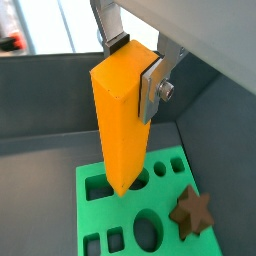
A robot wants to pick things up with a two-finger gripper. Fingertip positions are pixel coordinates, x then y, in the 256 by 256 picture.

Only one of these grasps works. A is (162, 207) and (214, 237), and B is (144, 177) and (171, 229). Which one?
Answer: A

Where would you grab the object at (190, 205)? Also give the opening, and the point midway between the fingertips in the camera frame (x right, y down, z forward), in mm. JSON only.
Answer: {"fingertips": [[174, 188], [205, 242]], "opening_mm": 76, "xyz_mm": [108, 109, 262]}

